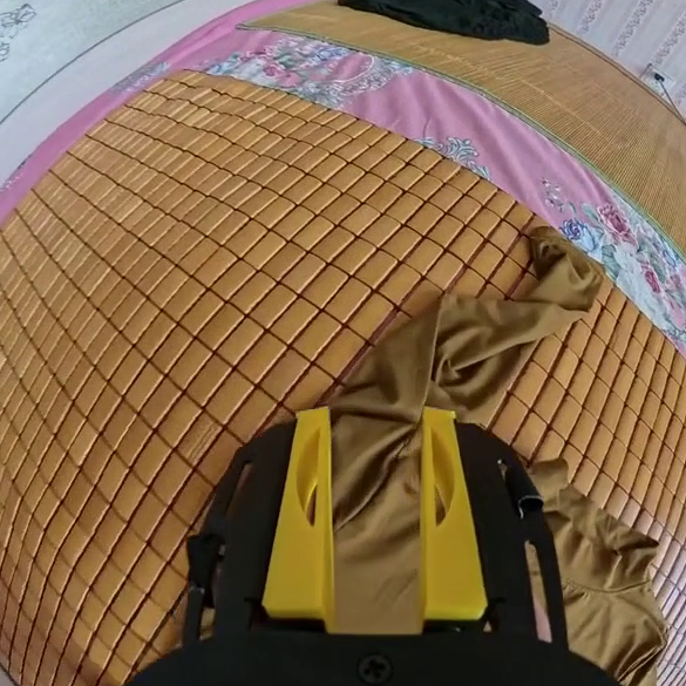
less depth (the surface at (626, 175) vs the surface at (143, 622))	the surface at (143, 622)
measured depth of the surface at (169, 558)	216 mm
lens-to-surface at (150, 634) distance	195 mm
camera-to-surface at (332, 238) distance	311 mm
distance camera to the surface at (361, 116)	404 mm
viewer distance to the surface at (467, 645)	36 mm
